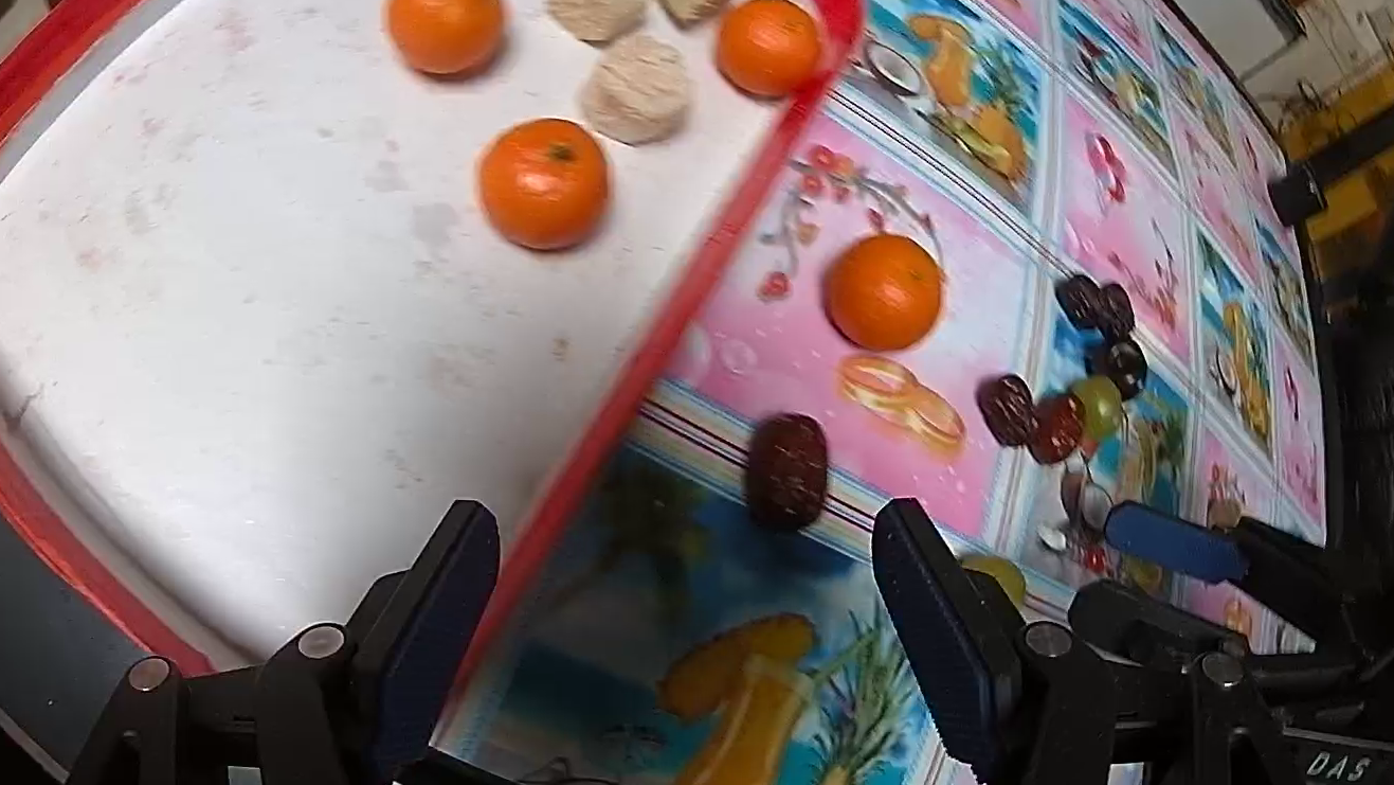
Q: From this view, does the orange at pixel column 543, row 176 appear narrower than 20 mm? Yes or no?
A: No.
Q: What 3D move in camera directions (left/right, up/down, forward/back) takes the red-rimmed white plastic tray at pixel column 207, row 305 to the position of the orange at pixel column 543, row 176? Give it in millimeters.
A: 86 mm to the right / 31 mm up / 18 mm forward.
